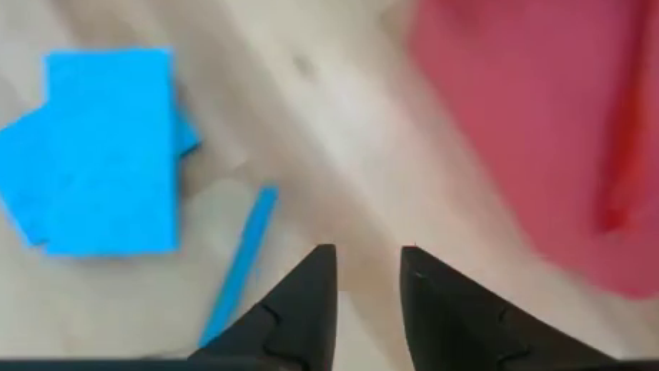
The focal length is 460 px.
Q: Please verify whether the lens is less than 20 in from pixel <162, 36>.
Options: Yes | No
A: Yes
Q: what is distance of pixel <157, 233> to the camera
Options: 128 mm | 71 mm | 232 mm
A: 232 mm
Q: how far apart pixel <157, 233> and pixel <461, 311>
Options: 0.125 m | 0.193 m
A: 0.193 m
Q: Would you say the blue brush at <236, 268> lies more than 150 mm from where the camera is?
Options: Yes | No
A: Yes
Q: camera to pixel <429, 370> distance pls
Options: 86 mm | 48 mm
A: 86 mm
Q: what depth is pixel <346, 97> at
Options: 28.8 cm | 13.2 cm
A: 28.8 cm
